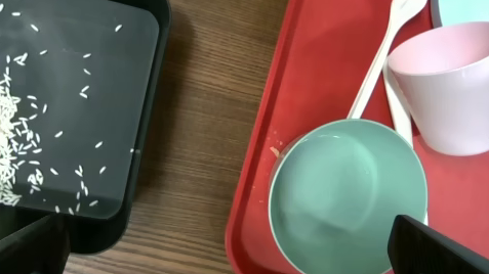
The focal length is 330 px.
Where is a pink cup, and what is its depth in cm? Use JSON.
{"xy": [428, 58], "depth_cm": 25.9}
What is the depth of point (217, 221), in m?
0.270
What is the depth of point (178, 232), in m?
0.266
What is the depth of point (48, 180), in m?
0.247
